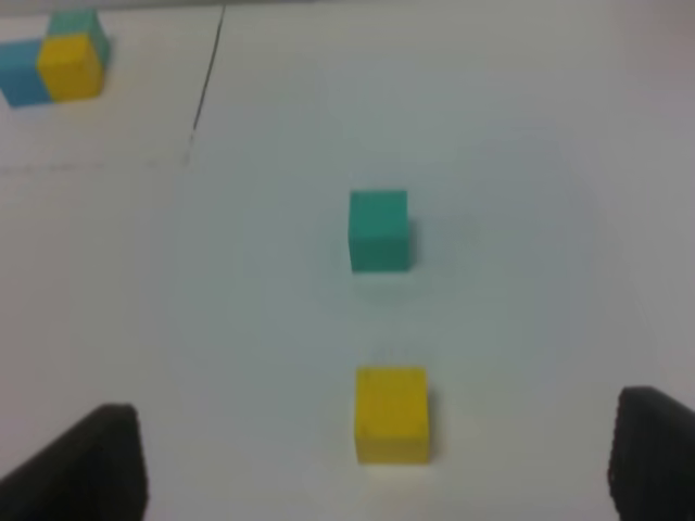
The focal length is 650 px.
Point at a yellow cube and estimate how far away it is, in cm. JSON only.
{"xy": [392, 420], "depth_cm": 34.2}
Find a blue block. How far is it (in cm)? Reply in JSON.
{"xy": [23, 87], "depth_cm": 56.9}
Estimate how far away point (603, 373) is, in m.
0.390
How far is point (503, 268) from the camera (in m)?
0.442
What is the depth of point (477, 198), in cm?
48.2
